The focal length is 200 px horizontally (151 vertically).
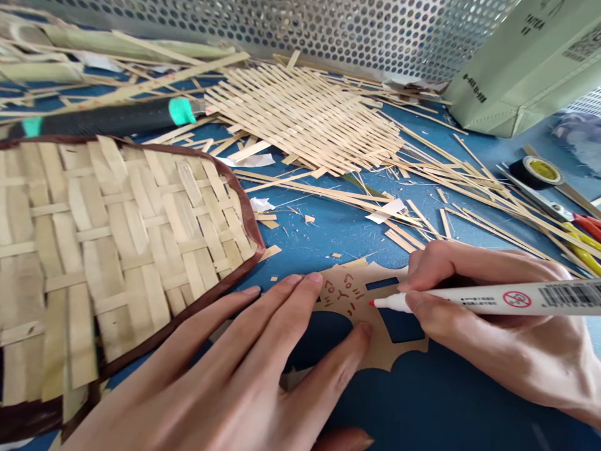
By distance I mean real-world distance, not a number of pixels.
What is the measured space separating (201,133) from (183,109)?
0.027 meters

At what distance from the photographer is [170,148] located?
16.7 centimetres

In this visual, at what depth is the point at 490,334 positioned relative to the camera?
75 millimetres

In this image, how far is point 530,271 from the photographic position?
0.268 ft

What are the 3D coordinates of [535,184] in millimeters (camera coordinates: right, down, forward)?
(337, -79, 248)

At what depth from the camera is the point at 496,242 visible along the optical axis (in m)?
0.188

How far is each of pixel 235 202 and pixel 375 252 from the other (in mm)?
128

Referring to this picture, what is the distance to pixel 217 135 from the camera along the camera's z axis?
21.5 cm

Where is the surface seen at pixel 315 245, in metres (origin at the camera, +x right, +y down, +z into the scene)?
(0.013, 0.023, 0.166)

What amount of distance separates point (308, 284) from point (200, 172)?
0.140 metres

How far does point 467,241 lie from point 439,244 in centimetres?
12.8

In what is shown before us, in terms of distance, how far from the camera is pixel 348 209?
18.8cm

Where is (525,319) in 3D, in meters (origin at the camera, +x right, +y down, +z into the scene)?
(0.103, 0.057, 0.079)

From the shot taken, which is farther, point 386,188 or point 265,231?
point 386,188

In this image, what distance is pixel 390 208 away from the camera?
0.617ft

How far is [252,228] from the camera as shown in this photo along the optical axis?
5.95 inches

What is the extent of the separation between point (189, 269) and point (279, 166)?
144 millimetres

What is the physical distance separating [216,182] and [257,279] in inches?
4.06

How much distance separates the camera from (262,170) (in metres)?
0.198

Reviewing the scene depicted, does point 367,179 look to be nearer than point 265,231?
No
